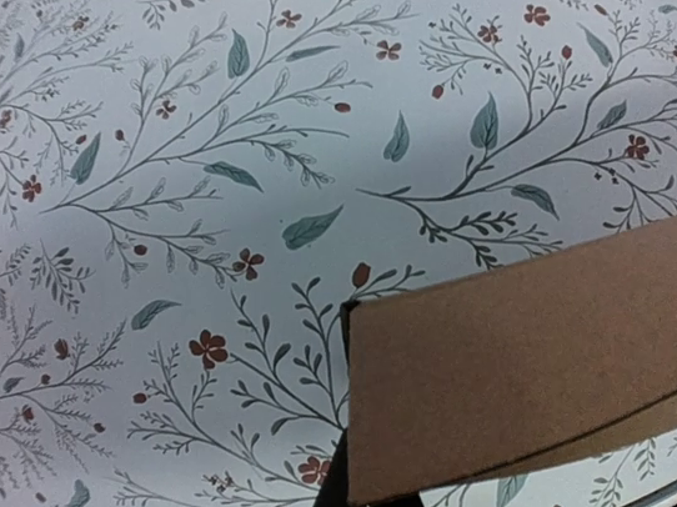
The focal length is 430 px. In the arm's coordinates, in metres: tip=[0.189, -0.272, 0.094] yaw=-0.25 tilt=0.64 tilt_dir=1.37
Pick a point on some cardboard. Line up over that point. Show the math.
Cardboard: pixel (575, 354)
Where the gripper would land: (368, 446)
Gap right in the picture ≈ 0.041 m
Gap up in the picture ≈ 0.023 m
Picture right, in the arm's axes = (cos(yaw), sin(yaw)) = (cos(-0.25), sin(-0.25)) = (0.969, -0.247)
Picture up, in the arm's axes = (-sin(yaw), cos(yaw)) = (0.247, 0.969)
Move = gap right × picture right + gap up × picture up = 0.041 × (0.969, -0.247) + 0.023 × (0.247, 0.969) = (0.045, 0.012) m
Goal = tip + move = (0.189, -0.272) + (0.045, 0.012) = (0.234, -0.260) m
Length of the move = √(0.045² + 0.012²) = 0.047 m
Lined up already (within 0.02 m)? 0.047 ≥ 0.02, so no
